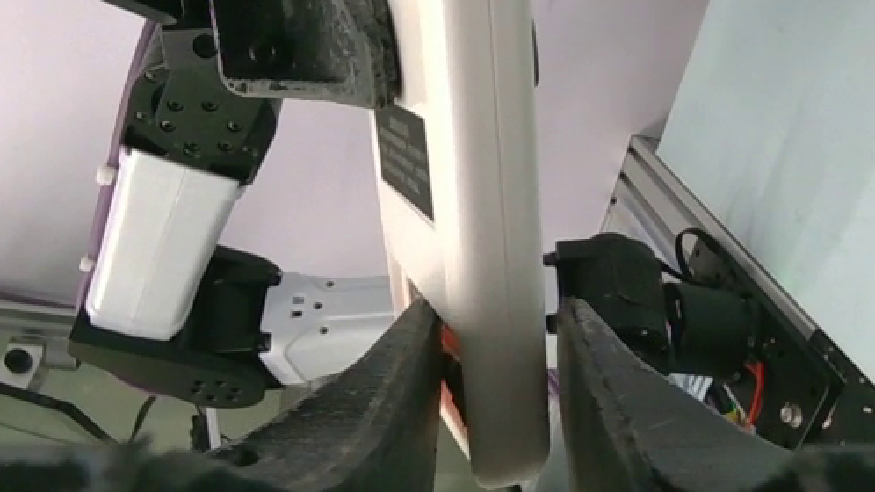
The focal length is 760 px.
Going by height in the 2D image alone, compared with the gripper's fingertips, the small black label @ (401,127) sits higher.
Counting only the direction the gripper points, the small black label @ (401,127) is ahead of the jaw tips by 0.014 m.
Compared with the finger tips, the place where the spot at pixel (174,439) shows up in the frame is lower.
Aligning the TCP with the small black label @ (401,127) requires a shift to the left.
